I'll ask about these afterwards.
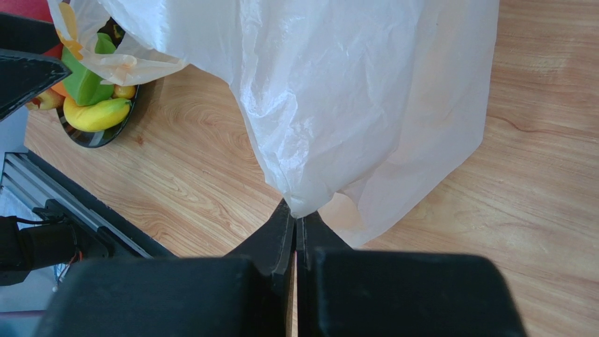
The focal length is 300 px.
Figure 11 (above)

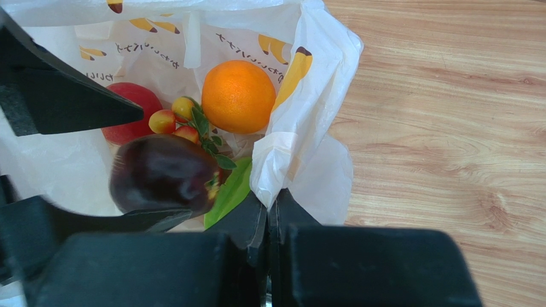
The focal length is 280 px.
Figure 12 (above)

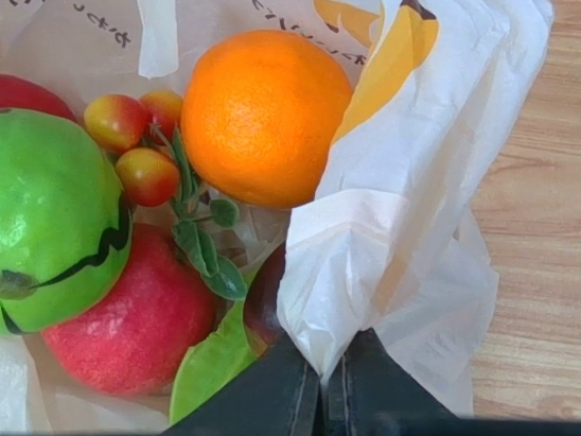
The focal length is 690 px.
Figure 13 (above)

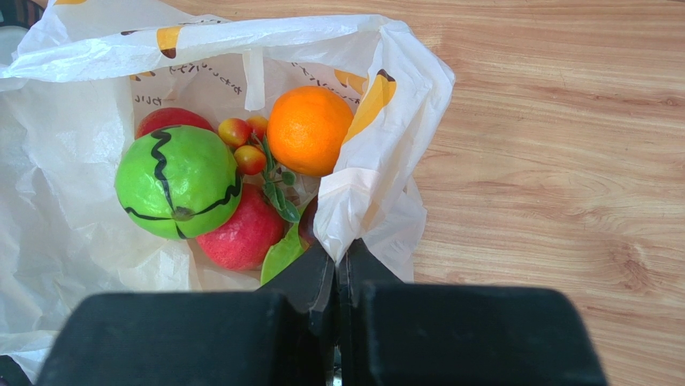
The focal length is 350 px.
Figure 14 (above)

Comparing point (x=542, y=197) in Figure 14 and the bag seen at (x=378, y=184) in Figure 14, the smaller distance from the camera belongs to the bag seen at (x=378, y=184) in Figure 14.
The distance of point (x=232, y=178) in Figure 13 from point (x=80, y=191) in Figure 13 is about seven centimetres.
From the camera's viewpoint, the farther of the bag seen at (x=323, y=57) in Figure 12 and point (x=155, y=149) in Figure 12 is point (x=155, y=149) in Figure 12.
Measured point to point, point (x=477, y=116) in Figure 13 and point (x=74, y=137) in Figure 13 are sixteen centimetres apart.
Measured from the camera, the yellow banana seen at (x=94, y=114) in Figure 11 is thirty-seven centimetres away.
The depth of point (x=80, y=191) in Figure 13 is twenty-three centimetres.
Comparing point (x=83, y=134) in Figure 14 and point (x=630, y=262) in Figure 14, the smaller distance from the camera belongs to point (x=83, y=134) in Figure 14.
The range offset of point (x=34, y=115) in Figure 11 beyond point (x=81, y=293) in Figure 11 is fifty-four centimetres.
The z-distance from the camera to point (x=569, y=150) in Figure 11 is twenty centimetres.
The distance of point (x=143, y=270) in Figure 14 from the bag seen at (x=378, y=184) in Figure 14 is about twenty-four centimetres.
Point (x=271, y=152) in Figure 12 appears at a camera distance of eleven centimetres.
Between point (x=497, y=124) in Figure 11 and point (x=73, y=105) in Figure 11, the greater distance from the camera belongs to point (x=73, y=105) in Figure 11.
